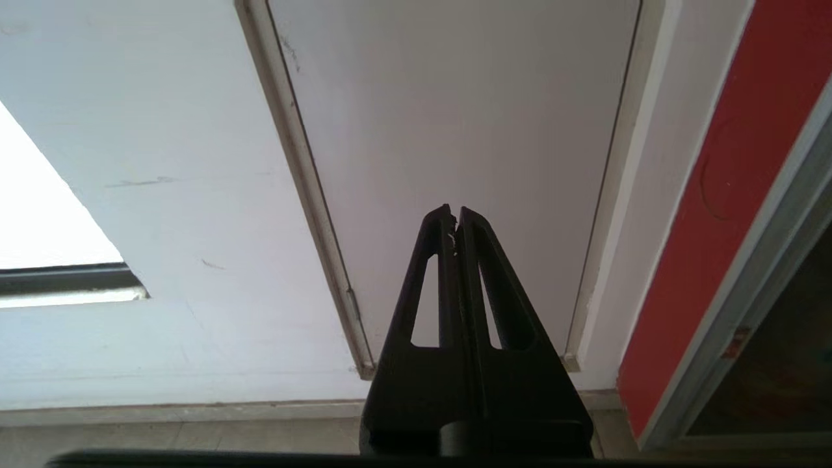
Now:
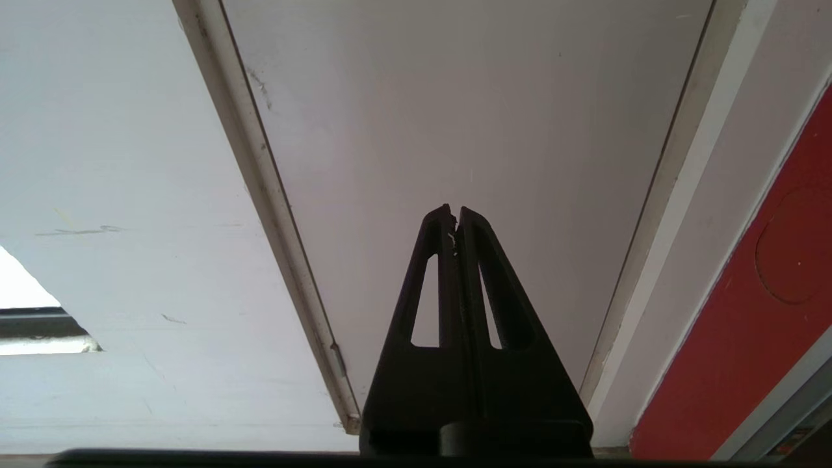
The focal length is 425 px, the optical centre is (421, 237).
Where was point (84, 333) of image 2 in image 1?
[137, 283]
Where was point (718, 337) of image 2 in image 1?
[678, 264]
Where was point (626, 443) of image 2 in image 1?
[614, 384]
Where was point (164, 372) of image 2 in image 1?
[201, 318]
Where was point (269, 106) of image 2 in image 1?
[297, 69]
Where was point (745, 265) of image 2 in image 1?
[694, 196]
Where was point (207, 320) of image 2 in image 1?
[241, 264]
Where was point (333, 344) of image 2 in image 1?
[348, 289]
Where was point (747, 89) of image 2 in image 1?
[679, 41]
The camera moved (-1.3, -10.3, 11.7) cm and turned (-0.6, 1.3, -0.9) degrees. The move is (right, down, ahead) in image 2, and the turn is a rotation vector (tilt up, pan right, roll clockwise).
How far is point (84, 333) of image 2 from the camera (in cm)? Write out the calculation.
Match in image 1: (137, 283)
Lens distortion: small
With the camera's turn undone = (137, 283) rotated by (0.6, -1.3, 0.9) degrees = (122, 275)
Disparity in y = 275 − 333 = -58 px
Pixels from centre = 275 − 237 = 38 px
Depth = (focal length × move down − pixels from centre × move ahead) ÷ disparity = (425 × (-10.3) − 38 × 11.7) ÷ (-58) = (-4377.5 − 444.6) ÷ (-58) = -4822.1 ÷ (-58) = 83.1 cm
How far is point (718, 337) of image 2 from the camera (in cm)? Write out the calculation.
Match in image 1: (678, 264)
Lens distortion: small
With the camera's turn undone = (678, 264) rotated by (0.6, -1.3, 0.9) degrees = (664, 263)
Disparity in y = 263 − 337 = -74 px
Pixels from centre = 263 − 237 = 26 px
Depth = (focal length × move down − pixels from centre × move ahead) ÷ disparity = (425 × (-10.3) − 26 × 11.7) ÷ (-74) = (-4377.5 − 304.2) ÷ (-74) = -4681.7 ÷ (-74) = 63.3 cm
